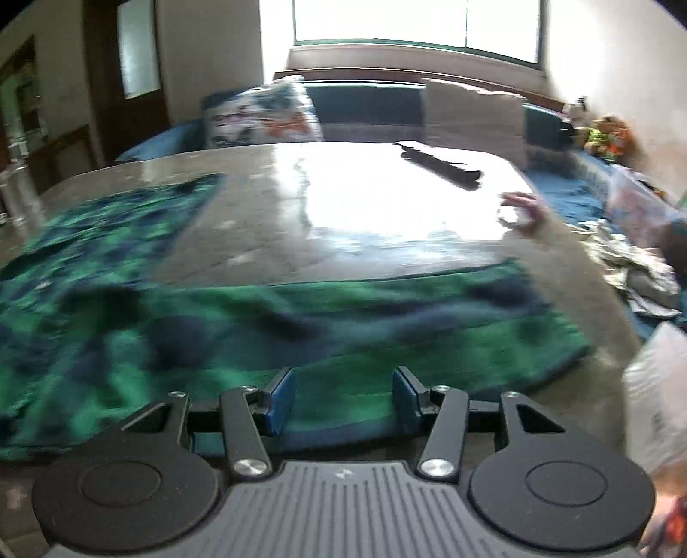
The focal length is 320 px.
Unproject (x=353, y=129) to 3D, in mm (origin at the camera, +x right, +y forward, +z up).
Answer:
(57, 1683, 981)

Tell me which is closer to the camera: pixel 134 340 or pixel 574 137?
pixel 134 340

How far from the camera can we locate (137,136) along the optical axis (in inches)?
83.18

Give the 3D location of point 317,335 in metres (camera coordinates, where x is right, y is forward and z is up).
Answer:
(-0.016, 0.192, -0.022)

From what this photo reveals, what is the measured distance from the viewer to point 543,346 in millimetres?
179

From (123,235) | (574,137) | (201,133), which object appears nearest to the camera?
(123,235)

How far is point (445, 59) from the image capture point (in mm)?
1851

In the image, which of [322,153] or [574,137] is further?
[574,137]

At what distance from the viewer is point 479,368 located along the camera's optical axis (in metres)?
0.170

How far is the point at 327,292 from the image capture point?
22.0 cm

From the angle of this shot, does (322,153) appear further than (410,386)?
Yes

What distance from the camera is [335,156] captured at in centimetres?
47.9

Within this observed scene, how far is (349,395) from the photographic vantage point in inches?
6.45

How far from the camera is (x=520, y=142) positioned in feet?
4.593

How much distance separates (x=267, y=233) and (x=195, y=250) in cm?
7.2

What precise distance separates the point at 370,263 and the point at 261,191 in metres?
0.204

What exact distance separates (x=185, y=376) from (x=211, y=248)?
0.152 m

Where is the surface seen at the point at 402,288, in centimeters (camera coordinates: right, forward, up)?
(4.1, 22.4, 0.7)

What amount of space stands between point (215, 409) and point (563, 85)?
2.669 meters

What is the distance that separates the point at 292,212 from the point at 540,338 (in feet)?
0.864

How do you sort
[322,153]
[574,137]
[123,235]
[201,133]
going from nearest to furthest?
[123,235]
[322,153]
[574,137]
[201,133]

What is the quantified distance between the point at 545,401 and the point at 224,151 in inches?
25.12

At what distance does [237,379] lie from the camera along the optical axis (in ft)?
0.549
